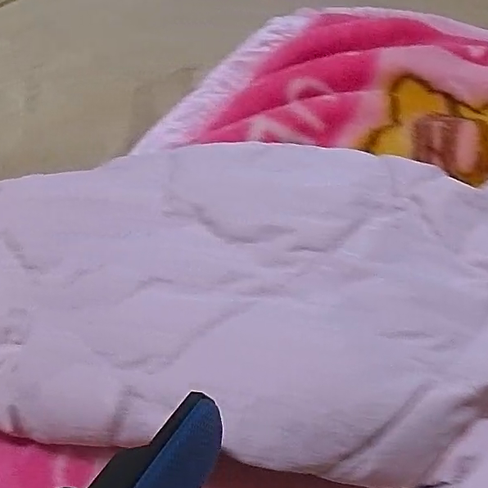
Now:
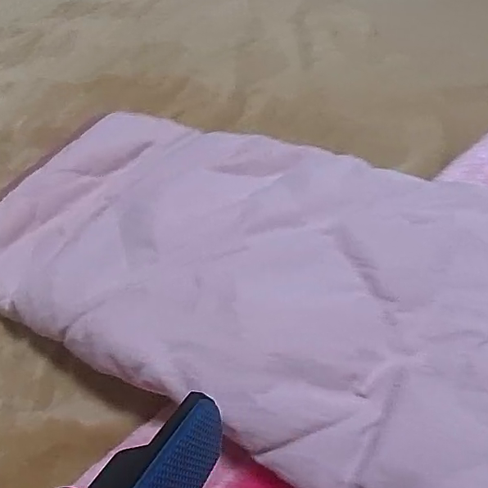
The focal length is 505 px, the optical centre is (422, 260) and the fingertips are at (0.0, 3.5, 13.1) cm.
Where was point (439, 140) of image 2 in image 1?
[126, 131]
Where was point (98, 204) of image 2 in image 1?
out of view
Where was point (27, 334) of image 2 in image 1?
out of view
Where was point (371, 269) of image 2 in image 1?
[21, 250]
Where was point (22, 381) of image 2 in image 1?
out of view
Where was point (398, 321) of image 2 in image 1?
[41, 281]
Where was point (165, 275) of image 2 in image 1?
out of view
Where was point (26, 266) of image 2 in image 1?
out of view
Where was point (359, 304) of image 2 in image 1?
[13, 278]
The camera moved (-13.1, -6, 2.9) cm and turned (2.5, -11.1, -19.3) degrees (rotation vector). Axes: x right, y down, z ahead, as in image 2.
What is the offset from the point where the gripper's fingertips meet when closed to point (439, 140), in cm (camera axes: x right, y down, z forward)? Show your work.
In image 1: (126, 131)
Lens distortion: too large to triangulate
Depth: about 35.2 cm
Right of the camera = (x - centre x) * depth / focal length = (439 - 422) * 35.2 / 505 = 1.2 cm
Down from the camera = (y - centre y) * depth / focal length = (140 - 260) * 35.2 / 505 = -8.4 cm
Offset = (right, down, depth) - fingertips = (1.2, -8.4, 35.2) - (0.0, 3.5, 13.1) = (1.2, -11.9, 22.1) cm
Between the fingers? no
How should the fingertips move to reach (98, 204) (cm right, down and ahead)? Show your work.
In image 1: out of view, so can't triangulate
Depth: about 21.4 cm
Right of the camera: about -16.2 cm
Down from the camera: about -2.8 cm
Offset = (right, down, depth) - fingertips = (-16.2, -2.8, 21.4) - (0.0, 3.5, 13.1) = (-16.2, -6.3, 8.3) cm
Between the fingers? no
